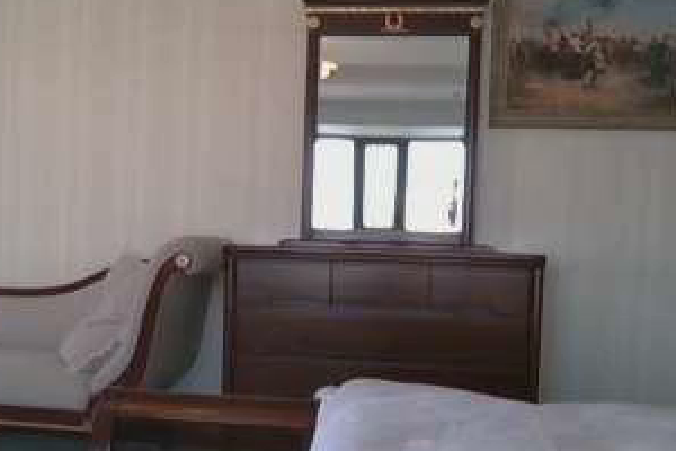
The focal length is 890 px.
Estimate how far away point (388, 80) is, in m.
3.566
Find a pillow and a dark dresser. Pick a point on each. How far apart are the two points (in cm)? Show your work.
Pillow: at (98, 334), depth ≈ 327.6 cm
Dark dresser: at (318, 312), depth ≈ 322.7 cm
Difference across the image ≈ 81.6 cm
Depth difference = 327.6 - 322.7 = 4.9 cm
Straight-line distance = √(difference across the image² + depth difference²) = √(81.6² + 4.9²) = 81.7 cm
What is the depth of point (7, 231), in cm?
386.5
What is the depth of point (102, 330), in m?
3.267
